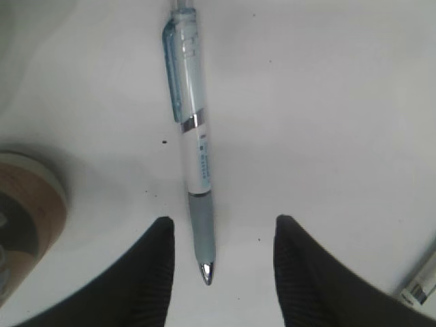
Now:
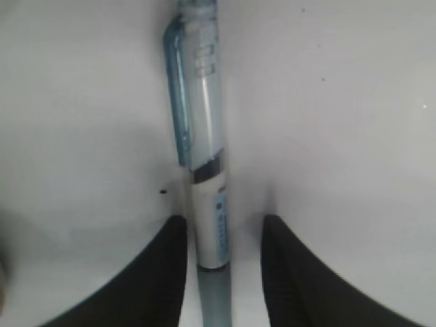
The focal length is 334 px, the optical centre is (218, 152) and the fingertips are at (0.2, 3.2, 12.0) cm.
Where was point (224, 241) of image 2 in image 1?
[206, 174]
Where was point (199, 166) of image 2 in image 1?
[187, 119]
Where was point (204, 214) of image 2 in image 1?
[190, 154]
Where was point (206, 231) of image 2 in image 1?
[192, 166]
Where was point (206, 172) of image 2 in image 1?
[192, 123]
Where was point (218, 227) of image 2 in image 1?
[201, 163]
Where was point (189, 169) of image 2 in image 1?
[181, 123]
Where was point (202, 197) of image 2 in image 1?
[189, 141]
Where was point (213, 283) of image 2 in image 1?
[199, 204]
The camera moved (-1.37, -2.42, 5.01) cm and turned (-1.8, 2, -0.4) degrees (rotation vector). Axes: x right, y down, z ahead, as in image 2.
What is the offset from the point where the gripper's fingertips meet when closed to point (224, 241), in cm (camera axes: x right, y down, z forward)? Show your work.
In image 1: (206, 174)
Lens distortion: small
Without the rotation = (206, 174) rotated by (1.8, -2, 0.4) degrees = (194, 163)
Shift in y = 163 − 241 = -78 px
Pixels from centre = 163 − 152 = 11 px
Depth = (focal length × move down − pixels from centre × move ahead) / shift = (334 × (-2.42) − 11 × 5.01) / (-78) = (-808.28 − 55.11) / (-78) = -863.39 / (-78) = 11.1 cm
Right of the camera = (x − centre x) × depth / focal length = (224 − 218) × 11.1 / 334 = 0.2 cm
Down from the camera = (y − centre y) × depth / focal length = (241 − 152) × 11.1 / 334 = 3.0 cm
Offset = (right, down, depth) − fingertips = (0.2, 3.0, 11.1) − (0.2, 3.2, 12.0) = (0.0, -0.2, -0.9) cm
Between the fingers? yes
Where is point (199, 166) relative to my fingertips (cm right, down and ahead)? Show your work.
In image 1: (187, 119)
Lens distortion: small
Without the rotation = (187, 119) rotated by (1.8, -2, 0.4) degrees = (175, 108)
Shift in y = 108 − 166 = -58 px
Pixels from centre = 108 − 152 = -44 px
Depth = (focal length × move down − pixels from centre × move ahead) / shift = (334 × (-2.42) − (-44) × 5.01) / (-58) = (-808.28 − (-220.44)) / (-58) = -587.84 / (-58) = 10.1 cm
Right of the camera = (x − centre x) × depth / focal length = (199 − 218) × 10.1 / 334 = -0.6 cm
Down from the camera = (y − centre y) × depth / focal length = (166 − 152) × 10.1 / 334 = 0.4 cm
Offset = (right, down, depth) − fingertips = (-0.6, 0.4, 10.1) − (0.2, 3.2, 12.0) = (-0.8, -2.8, -1.9) cm
Between the fingers? no
